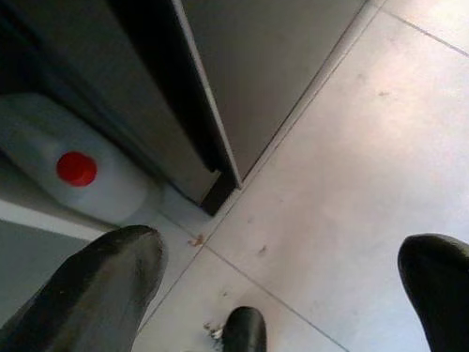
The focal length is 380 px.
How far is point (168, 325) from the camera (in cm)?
64.5
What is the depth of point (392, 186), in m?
0.657
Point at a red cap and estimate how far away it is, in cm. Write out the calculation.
Pixel: (75, 167)
Edges: (58, 161), (95, 177)
Size in the image = sqrt((95 - 58)^2 + (177 - 161)^2) = 40 px
Real size: about 4.9 cm
Distance = focal length * real size / size in the image = 380 * 4.9 / 40 = 46.6 cm
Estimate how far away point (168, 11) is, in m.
0.231
